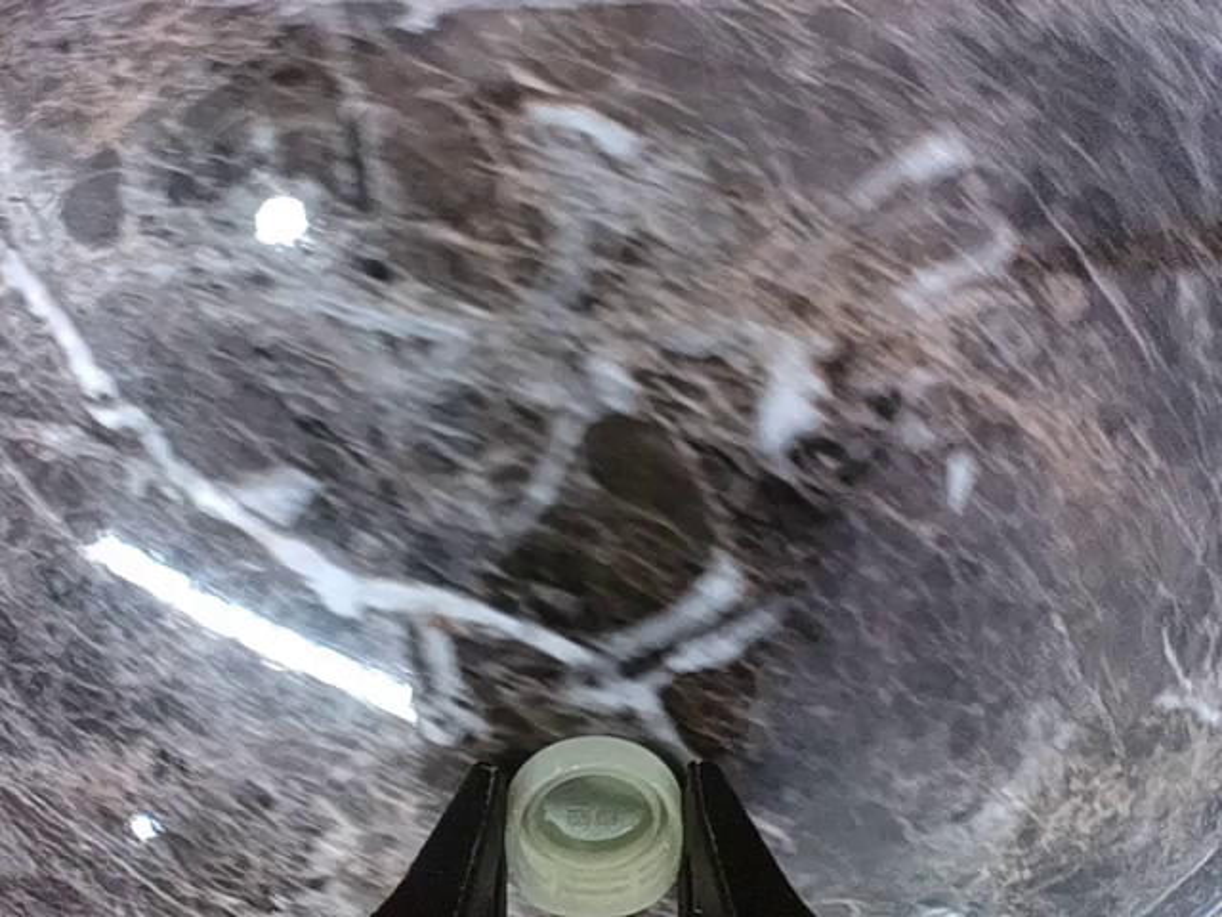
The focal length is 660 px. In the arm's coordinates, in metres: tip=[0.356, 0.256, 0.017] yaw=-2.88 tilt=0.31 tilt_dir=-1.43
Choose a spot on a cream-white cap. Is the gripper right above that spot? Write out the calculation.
Cream-white cap: pixel (594, 822)
Going straight down, the gripper lands at: (595, 792)
Offset right in the picture ~ 0.000 m
Offset up in the picture ~ -0.001 m
Picture right, in the arm's axes = (cos(yaw), sin(yaw)) = (cos(-2.88), sin(-2.88)) = (-0.966, -0.259)
Picture up, in the arm's axes = (-sin(yaw), cos(yaw)) = (0.259, -0.966)
Move = offset right * picture right + offset up * picture up = 0.000 * (-0.966, -0.259) + (-0.001) * (0.259, -0.966) = (0.000, 0.001) m
Target = tip + move = (0.356, 0.256) + (0.000, 0.001) = (0.356, 0.257) m
Distance to move = sqrt(0.000**2 + 0.001**2) = 0.001 m
Lined up (within 0.02 m)? 0.001 < 0.02, so yes
